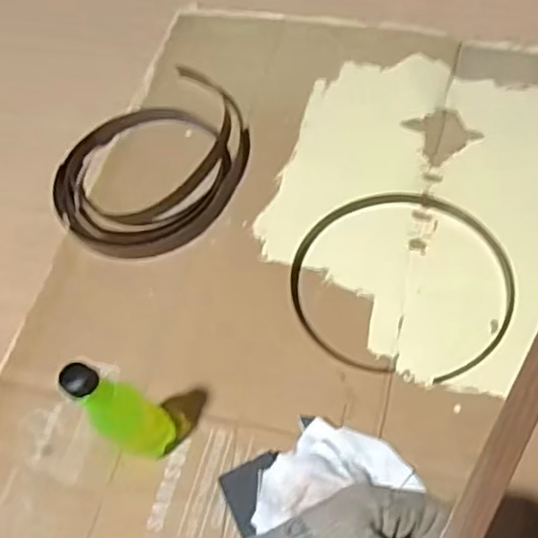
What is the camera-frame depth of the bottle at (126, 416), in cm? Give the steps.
Opposite edges: (59, 371), (174, 449)
True size across the line of sight ≈ 14.0 cm
Apparent size = √((174 − 59)² + (449 − 371)²) = 139 px
Focal length ≈ 650 px
Distance = focal length × true size / apparent size = 650 × 14.0 / 139 = 65.5 cm
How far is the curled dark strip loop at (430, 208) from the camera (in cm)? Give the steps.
Opposite edges: (289, 288), (516, 288)
True size across the line of sight ≈ 28.8 cm
Apparent size = 516 − 289 = 227 px
Distance = focal length × true size / apparent size = 650 × 28.8 / 227 = 82.5 cm
